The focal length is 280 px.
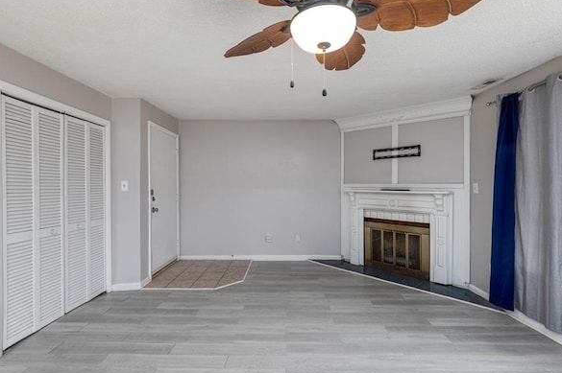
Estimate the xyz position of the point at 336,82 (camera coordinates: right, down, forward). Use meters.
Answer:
(0.59, -1.09, 2.93)

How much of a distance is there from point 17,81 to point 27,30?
0.58 m

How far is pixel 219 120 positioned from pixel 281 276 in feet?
8.95

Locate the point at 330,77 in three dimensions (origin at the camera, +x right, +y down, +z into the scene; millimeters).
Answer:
(499, -1084, 2767)

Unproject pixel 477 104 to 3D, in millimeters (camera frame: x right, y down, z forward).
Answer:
(2341, -970, 3258)

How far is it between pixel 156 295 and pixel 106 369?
1.29 m

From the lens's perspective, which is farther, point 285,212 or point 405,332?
point 285,212

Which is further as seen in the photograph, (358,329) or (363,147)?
(363,147)

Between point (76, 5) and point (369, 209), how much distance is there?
4.01 m

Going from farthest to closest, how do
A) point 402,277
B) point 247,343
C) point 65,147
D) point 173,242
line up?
point 173,242 > point 402,277 > point 65,147 > point 247,343

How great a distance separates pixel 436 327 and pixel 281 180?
3.01m

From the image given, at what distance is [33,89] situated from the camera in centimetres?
248

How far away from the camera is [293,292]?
11.1ft

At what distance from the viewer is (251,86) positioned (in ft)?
10.0

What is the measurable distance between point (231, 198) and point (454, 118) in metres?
3.51

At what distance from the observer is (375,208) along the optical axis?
14.2ft

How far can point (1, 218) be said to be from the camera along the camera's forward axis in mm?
2208

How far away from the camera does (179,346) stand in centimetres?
233

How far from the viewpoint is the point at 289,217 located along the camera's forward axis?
4817 millimetres

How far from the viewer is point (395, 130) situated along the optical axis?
13.3 feet

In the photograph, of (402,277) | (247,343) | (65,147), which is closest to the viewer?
(247,343)

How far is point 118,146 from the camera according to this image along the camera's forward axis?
3532mm

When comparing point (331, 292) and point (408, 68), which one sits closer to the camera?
point (408, 68)
